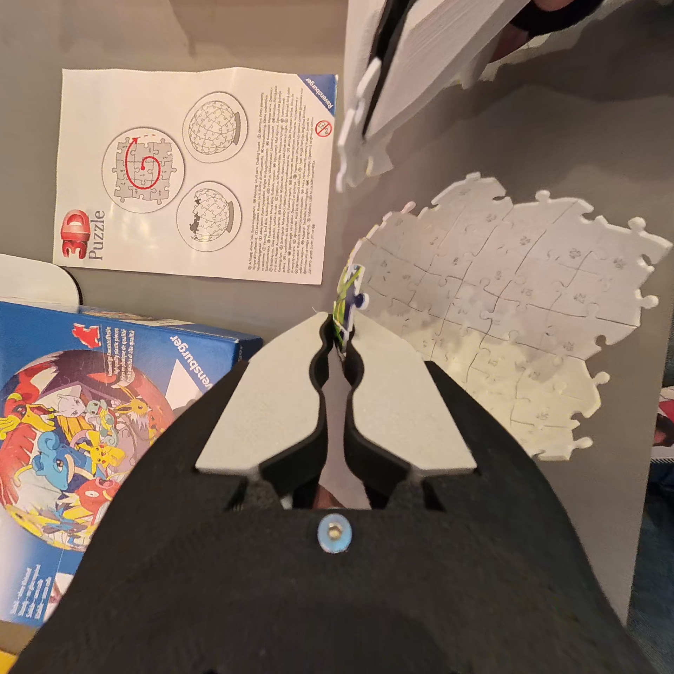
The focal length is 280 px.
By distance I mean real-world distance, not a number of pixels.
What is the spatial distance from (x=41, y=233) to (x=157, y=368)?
0.169 metres

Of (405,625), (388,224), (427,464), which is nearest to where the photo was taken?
(405,625)

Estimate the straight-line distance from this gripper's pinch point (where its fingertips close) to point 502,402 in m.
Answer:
0.099

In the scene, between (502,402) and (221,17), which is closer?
(502,402)

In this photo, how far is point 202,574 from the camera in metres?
0.044

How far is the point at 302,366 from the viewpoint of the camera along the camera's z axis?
0.092 meters

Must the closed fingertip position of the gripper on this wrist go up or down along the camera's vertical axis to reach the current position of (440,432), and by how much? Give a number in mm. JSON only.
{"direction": "down", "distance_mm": 34}

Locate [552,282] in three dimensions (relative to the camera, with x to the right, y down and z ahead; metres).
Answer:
(0.105, -0.027, 0.139)

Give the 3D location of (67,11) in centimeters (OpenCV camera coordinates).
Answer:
(-20.4, -24.7, 21.4)

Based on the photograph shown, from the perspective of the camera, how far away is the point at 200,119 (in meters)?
0.208

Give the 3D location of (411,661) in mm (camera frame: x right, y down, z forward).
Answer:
(10, 42, 37)

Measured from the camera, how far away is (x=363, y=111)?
0.082m

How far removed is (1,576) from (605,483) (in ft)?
1.270

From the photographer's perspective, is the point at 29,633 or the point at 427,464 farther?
the point at 29,633

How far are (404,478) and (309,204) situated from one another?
0.194 metres

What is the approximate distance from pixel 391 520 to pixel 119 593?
4.4 cm

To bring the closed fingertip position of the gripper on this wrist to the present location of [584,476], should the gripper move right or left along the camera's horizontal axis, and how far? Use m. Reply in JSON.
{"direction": "right", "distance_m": 0.169}

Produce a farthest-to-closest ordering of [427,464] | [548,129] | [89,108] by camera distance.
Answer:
[89,108] → [548,129] → [427,464]

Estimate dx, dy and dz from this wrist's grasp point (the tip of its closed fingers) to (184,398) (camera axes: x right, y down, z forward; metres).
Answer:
(-0.088, 0.046, 0.021)

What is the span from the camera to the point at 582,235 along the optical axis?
0.416 ft

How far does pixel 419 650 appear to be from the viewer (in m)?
0.038

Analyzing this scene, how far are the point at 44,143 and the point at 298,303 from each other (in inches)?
9.18

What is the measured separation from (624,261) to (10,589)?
0.371m

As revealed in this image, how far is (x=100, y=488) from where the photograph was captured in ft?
0.546

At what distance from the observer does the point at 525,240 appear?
0.137m

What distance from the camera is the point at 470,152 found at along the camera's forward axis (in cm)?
19.5
